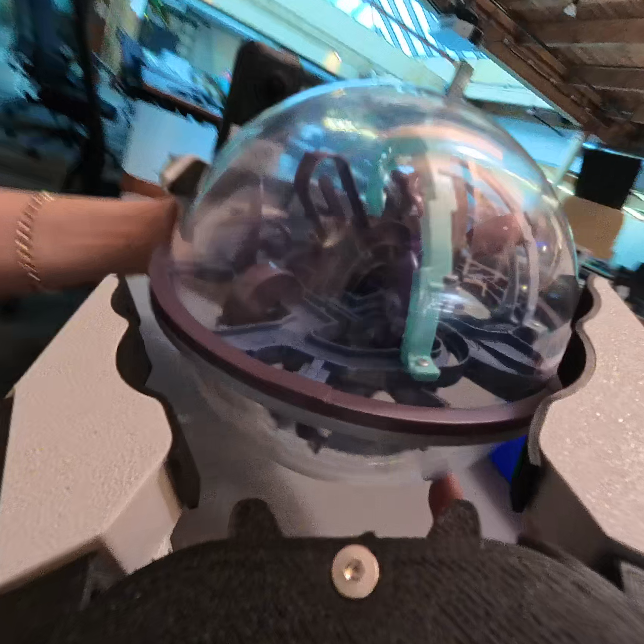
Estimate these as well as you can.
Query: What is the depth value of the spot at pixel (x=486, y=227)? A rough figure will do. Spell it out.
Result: Twelve centimetres
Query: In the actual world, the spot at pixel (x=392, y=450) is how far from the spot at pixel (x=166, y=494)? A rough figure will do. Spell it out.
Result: Six centimetres
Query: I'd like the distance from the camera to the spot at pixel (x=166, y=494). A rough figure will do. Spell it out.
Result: Seven centimetres
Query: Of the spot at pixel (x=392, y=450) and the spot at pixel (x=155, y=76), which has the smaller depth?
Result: The spot at pixel (x=392, y=450)
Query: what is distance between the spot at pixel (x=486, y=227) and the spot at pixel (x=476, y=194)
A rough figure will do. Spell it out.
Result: One centimetre
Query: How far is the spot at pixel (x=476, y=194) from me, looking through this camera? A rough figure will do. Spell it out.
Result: Twelve centimetres
